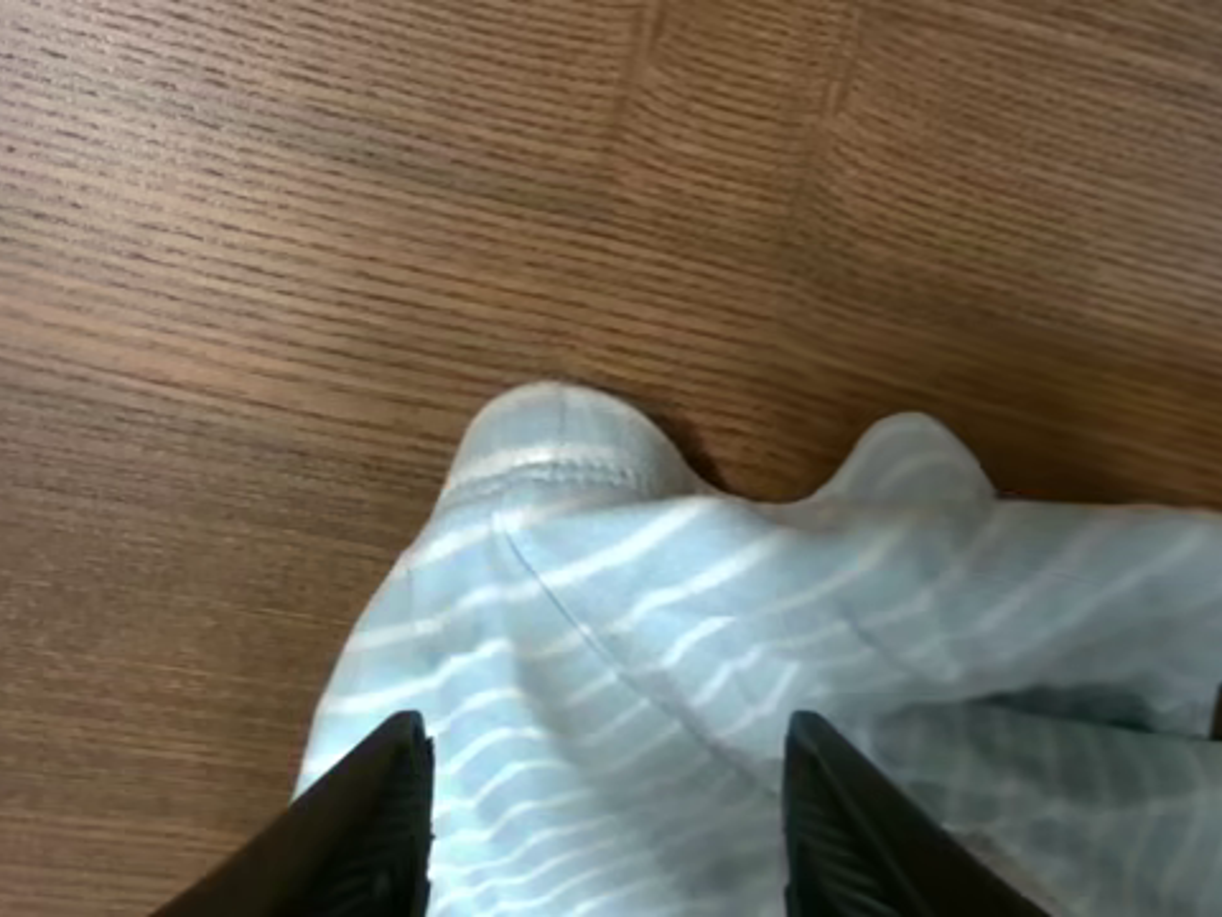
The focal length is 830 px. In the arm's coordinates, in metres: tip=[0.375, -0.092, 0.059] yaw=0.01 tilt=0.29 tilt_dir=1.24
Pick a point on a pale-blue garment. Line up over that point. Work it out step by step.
Pale-blue garment: pixel (617, 612)
Going straight down, the gripper lands at: (579, 586)
Gap right in the image: about 0.007 m
Gap up in the image: about -0.006 m
Image right, in the arm's axes = (cos(yaw), sin(yaw)) = (cos(0.01), sin(0.01)) = (1.000, 0.010)
Image up, in the arm's axes = (-sin(yaw), cos(yaw)) = (-0.010, 1.000)
Move = gap right * image right + gap up * image up = 0.007 * (1.000, 0.010) + (-0.006) * (-0.010, 1.000) = (0.007, -0.006) m
New position = tip + move = (0.375, -0.092) + (0.007, -0.006) = (0.382, -0.098) m
Length of the move = sqrt(0.007^2 + (-0.006)^2) = 0.009 m
Lined up already (within 0.02 m)? 0.009 < 0.02, so yes
